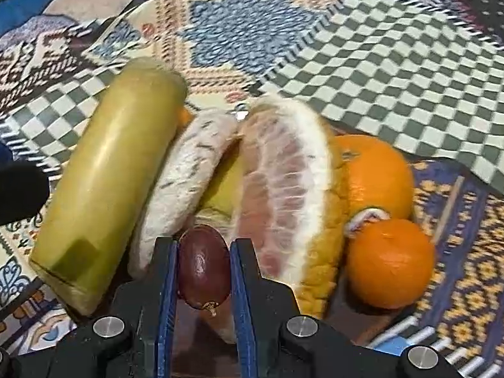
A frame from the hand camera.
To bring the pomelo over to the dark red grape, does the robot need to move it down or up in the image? Down
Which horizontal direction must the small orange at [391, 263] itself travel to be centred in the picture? Left
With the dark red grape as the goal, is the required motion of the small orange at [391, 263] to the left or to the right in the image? Left
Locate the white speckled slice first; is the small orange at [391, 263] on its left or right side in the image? Right
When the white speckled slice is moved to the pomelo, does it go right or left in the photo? Right
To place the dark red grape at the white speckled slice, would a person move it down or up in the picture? Up
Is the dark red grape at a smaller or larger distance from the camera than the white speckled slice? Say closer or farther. Closer
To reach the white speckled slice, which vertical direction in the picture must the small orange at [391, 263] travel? Up
